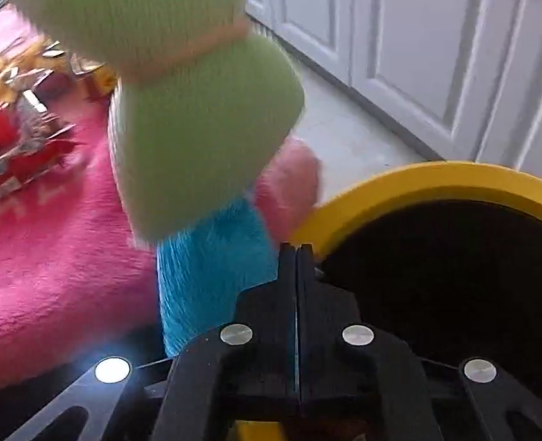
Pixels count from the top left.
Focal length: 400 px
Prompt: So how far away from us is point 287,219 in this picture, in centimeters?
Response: 20.8 cm.

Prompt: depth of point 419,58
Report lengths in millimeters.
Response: 695 mm.

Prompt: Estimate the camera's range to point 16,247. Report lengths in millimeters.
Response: 194 mm.

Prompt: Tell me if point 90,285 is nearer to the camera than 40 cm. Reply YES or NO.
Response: YES.

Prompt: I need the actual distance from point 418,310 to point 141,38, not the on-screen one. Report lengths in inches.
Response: 13.3 in.

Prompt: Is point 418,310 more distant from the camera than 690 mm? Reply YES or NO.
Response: NO.

